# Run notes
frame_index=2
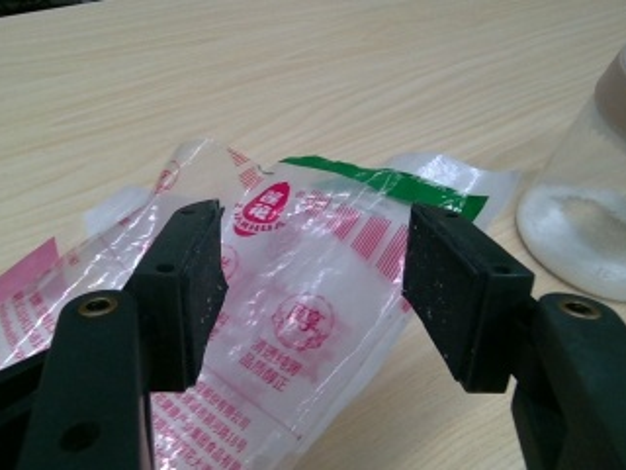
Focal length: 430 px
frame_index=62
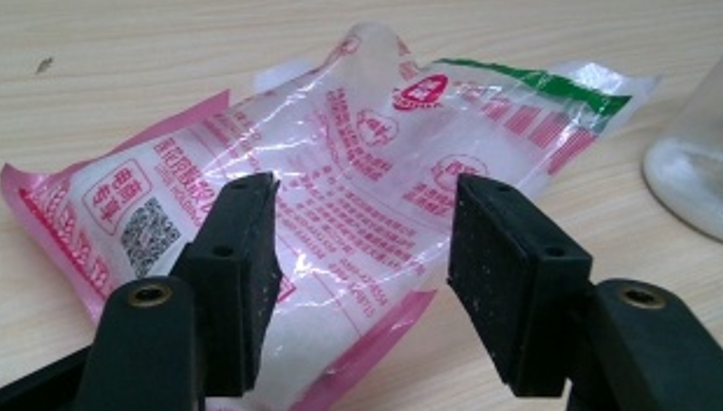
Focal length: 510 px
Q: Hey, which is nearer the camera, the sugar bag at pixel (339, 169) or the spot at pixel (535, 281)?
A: The spot at pixel (535, 281).
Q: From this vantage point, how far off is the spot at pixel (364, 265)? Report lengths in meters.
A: About 0.164 m.
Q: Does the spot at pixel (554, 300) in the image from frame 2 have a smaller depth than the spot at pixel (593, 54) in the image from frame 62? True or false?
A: True.
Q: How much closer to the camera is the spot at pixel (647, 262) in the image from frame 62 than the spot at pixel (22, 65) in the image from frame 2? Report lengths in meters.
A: 0.056 m.
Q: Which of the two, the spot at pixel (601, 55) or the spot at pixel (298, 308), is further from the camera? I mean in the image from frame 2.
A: The spot at pixel (601, 55).
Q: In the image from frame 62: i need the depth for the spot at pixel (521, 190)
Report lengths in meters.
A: About 0.183 m.
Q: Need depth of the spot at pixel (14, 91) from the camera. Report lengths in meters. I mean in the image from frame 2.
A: About 0.281 m.
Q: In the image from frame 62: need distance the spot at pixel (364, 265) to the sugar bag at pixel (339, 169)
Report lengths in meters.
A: About 0.046 m.
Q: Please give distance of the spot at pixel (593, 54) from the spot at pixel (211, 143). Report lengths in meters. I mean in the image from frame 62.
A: About 0.310 m.
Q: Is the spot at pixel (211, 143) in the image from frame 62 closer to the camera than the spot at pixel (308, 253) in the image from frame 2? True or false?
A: False.
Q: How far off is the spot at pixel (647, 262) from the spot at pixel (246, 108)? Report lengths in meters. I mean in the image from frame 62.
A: About 0.197 m.
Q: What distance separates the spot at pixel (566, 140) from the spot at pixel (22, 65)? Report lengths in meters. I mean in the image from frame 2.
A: About 0.359 m.
